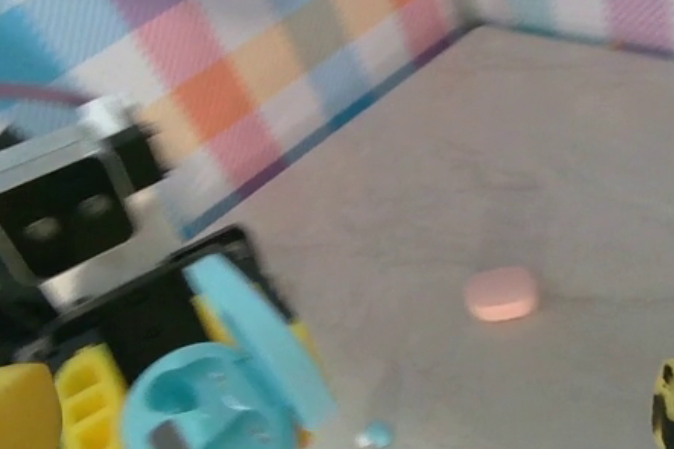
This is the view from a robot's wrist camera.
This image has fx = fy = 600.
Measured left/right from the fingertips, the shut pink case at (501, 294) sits 5 inches right.
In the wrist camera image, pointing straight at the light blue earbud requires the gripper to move down.
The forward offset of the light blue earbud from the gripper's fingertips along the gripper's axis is 10 inches.
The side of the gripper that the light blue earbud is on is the right.
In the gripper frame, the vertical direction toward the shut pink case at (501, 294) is down.
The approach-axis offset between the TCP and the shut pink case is 13 inches.
